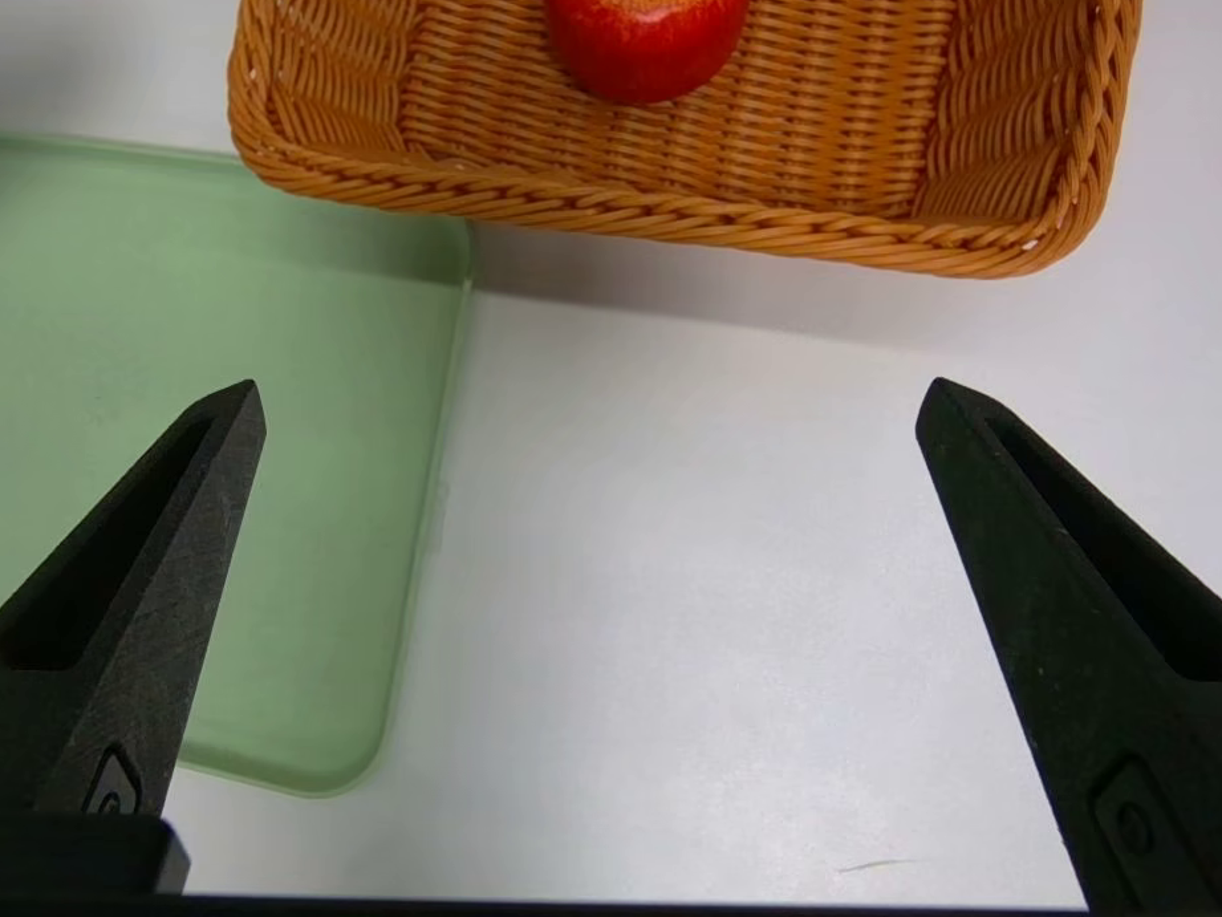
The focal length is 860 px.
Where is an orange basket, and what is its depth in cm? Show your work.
Position in the image: (668, 214)
Opposite edges: (230, 120), (1124, 120)
Apparent size = 1124 − 230 = 894 px
Physical size ≈ 29.1 cm
Depth = focal length × physical size ÷ apparent size = 860 × 29.1 ÷ 894 = 28.0 cm
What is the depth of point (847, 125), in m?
0.350
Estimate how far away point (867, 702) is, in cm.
34.4
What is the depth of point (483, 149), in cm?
37.0
